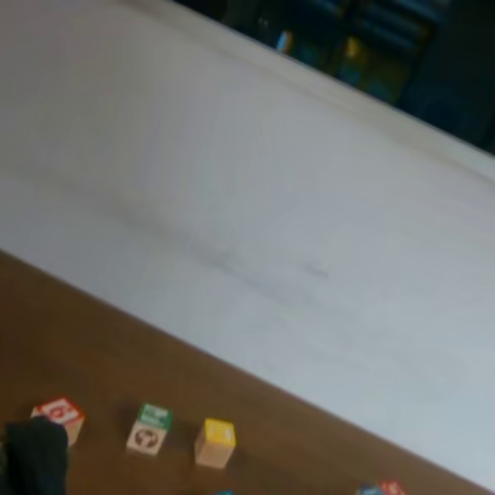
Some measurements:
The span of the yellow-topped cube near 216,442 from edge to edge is 4 cm.
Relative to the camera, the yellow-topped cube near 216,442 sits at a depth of 46 cm.
